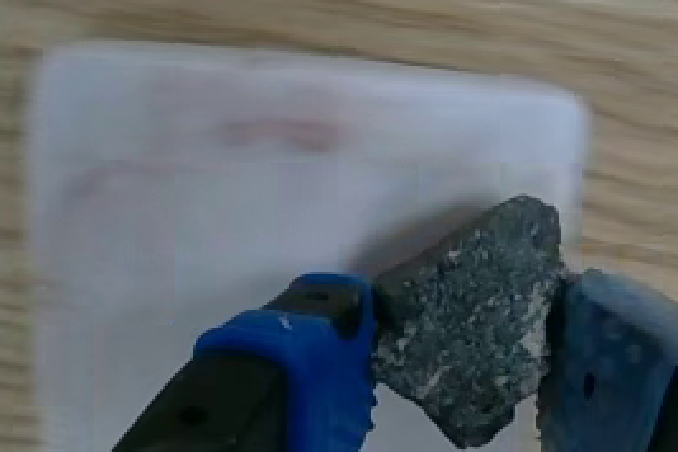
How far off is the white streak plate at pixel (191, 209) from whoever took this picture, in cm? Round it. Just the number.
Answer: 12
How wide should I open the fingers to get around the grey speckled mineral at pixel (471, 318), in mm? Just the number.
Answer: 22
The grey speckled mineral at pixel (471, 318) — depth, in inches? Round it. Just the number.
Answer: 5
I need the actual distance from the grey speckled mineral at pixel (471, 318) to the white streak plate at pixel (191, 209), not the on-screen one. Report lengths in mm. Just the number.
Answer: 38
